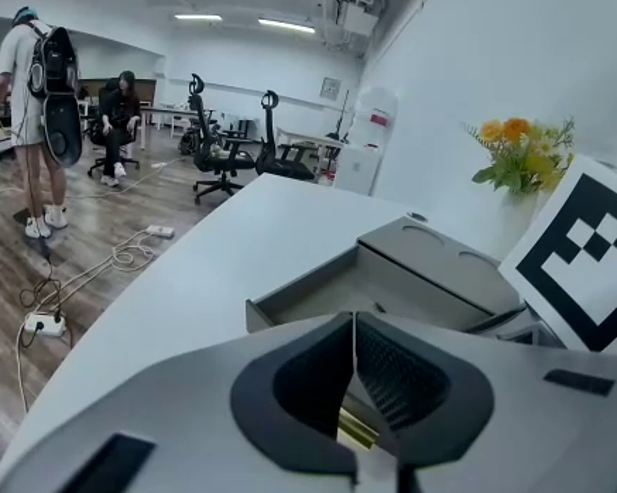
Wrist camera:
Of the two, pixel [451, 290] and pixel [237, 146], which one is farther back? Answer: pixel [237, 146]
I need to know if pixel [252, 36] is closer than 1.7 meters to the camera. (yes/no) Answer: no
i need the depth for pixel [181, 79] Answer: Maybe 3.92 meters.
Measure the straight-line distance from pixel [252, 36] to pixel [414, 98]. Answer: My estimate is 4.78 meters.
Depth reading at pixel [336, 72]? Answer: I'd say 3.59 meters.
Kindly provide the distance between pixel [237, 146] and pixel [434, 197]. Answer: approx 1.71 meters
Tell me how far into the scene pixel [414, 98] sits, measured from the camera. Answer: Somewhere near 0.95 meters.
Pixel [434, 197] is how far from the camera? Answer: Pixel [434, 197] sits about 0.69 meters away.
